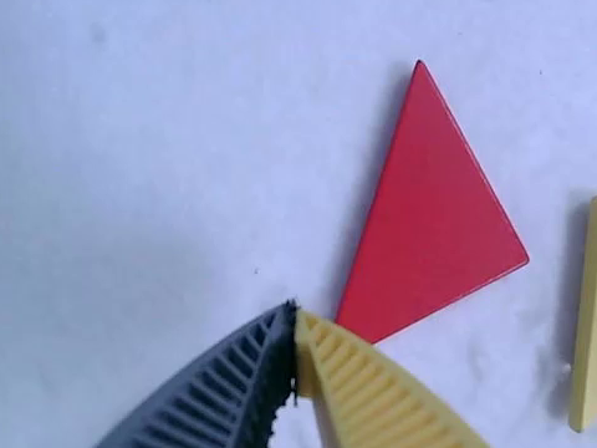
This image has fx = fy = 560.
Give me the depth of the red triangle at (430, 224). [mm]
The z-distance from the camera to the red triangle at (430, 224) is 155 mm.
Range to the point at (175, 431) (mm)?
The estimated depth of the point at (175, 431) from the camera is 88 mm.
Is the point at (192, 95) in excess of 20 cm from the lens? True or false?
false
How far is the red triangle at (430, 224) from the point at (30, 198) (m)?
Straight-line distance, the red triangle at (430, 224) to the point at (30, 198): 0.116 m.
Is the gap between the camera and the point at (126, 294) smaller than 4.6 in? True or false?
false
